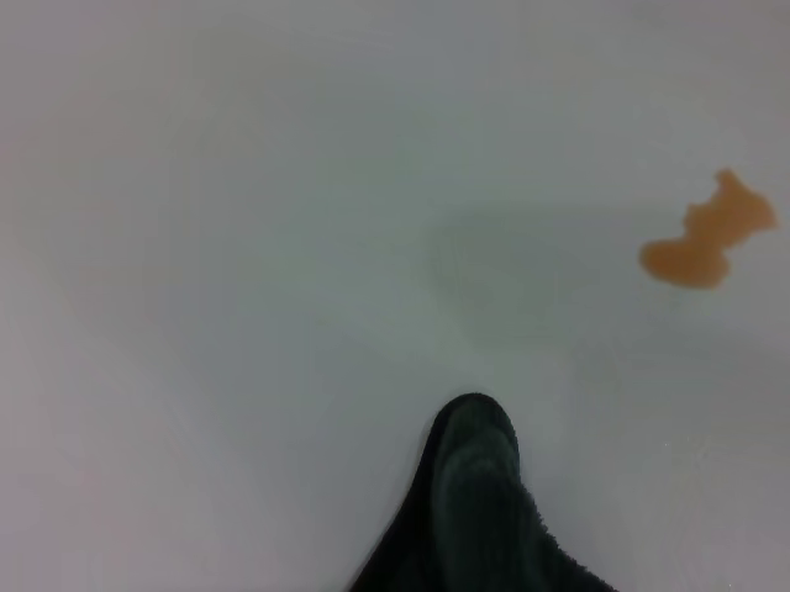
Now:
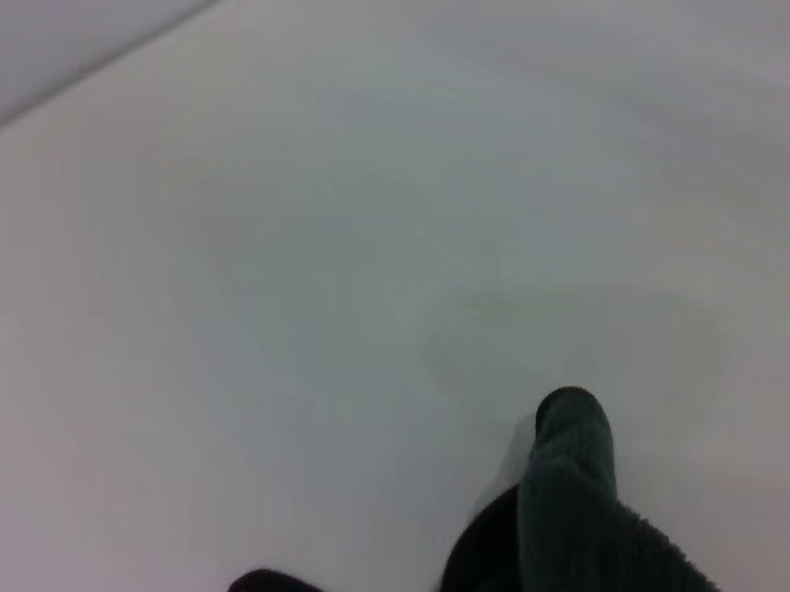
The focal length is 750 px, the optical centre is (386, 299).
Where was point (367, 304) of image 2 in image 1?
[423, 45]
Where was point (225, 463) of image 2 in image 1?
[320, 145]
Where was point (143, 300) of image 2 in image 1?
[244, 36]
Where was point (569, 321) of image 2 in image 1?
[584, 61]
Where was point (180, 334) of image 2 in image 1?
[277, 61]
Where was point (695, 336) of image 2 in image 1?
[683, 74]
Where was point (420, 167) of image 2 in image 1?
out of view
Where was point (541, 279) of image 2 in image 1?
[563, 31]
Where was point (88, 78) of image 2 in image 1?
out of view
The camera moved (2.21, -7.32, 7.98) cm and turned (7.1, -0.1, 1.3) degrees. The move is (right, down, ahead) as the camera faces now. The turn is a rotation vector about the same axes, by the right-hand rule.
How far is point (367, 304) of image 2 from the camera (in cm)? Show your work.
Match in image 1: (423, 45)
Lens distortion: small
Corrected for the turn = (423, 45) rotated by (-7.1, 0.1, -1.3) degrees = (419, 144)
Disparity in y = 144 − 304 = -160 px
Pixels from centre = 144 − 299 = -155 px
Depth = (focal length × move down − pixels from centre × move ahead) ÷ disparity = (750 × (-7.32) − (-155) × 7.98) ÷ (-160) = (-5490 − (-1236.9)) ÷ (-160) = -4253.1 ÷ (-160) = 26.6 cm
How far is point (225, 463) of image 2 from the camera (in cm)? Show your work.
Match in image 1: (320, 145)
Lens distortion: small
Corrected for the turn = (320, 145) rotated by (-7.1, 0.1, -1.3) degrees = (320, 241)
Disparity in y = 241 − 463 = -222 px
Pixels from centre = 241 − 299 = -58 px
Depth = (focal length × move down − pixels from centre × move ahead) ÷ disparity = (750 × (-7.32) − (-58) × 7.98) ÷ (-222) = (-5490 − (-462.84)) ÷ (-222) = -5027.16 ÷ (-222) = 22.6 cm
